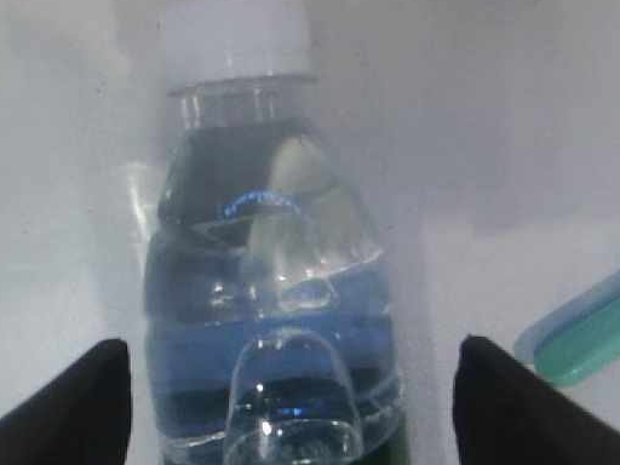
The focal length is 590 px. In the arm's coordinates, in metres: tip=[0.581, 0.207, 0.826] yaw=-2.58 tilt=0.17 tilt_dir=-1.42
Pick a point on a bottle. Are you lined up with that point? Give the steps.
Bottle: at (277, 388)
Spot straight below the gripper: (293, 378)
Error right in the picture ~ -0.003 m
Error up in the picture ~ -0.001 m
Picture right, in the arm's axes = (cos(yaw), sin(yaw)) = (cos(-2.58), sin(-2.58)) = (-0.846, -0.533)
Picture up, in the arm's axes = (-sin(yaw), cos(yaw)) = (0.533, -0.846)
Move = error right * picture right + error up * picture up = -0.003 * (-0.846, -0.533) + (-0.001) * (0.533, -0.846) = (0.002, 0.002) m
New position = tip + move = (0.581, 0.207) + (0.002, 0.002) = (0.583, 0.209) m
Length of the move = sqrt(0.002**2 + 0.002**2) = 0.003 m
Lined up (within 0.02 m)? 0.003 < 0.02, so yes
